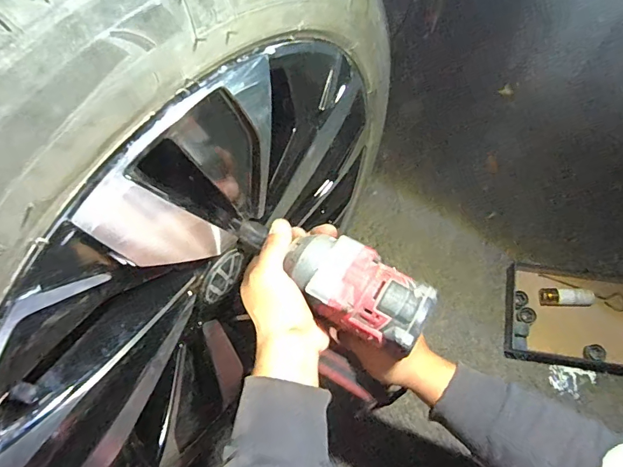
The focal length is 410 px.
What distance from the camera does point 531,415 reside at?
0.383 meters

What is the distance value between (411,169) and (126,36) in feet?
2.338

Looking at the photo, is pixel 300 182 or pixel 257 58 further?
pixel 300 182

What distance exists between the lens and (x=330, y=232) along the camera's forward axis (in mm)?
412

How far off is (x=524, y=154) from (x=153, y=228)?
71.0 cm

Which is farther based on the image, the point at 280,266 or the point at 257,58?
the point at 280,266

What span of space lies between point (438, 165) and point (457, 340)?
1.131 feet

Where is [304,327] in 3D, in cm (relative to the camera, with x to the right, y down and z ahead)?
(-0.5, 8.5, 37.4)

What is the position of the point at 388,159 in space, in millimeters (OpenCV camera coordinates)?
(160, -152, 836)

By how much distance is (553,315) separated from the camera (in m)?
0.667

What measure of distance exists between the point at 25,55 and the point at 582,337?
774mm

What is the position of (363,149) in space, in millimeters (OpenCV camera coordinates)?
(71, -112, 548)

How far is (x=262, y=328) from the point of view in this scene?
14.57 inches

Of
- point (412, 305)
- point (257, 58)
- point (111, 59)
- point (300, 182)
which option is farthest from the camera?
point (300, 182)

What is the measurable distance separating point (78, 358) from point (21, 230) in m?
0.138

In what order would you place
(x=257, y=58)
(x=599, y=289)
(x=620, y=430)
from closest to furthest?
(x=257, y=58) → (x=620, y=430) → (x=599, y=289)

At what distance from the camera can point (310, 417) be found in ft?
1.130

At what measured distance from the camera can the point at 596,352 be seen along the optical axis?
0.631 meters

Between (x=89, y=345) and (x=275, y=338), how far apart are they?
0.457ft

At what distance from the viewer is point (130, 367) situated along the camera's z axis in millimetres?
346

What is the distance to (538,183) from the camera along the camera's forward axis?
0.768 metres

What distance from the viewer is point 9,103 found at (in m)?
0.157
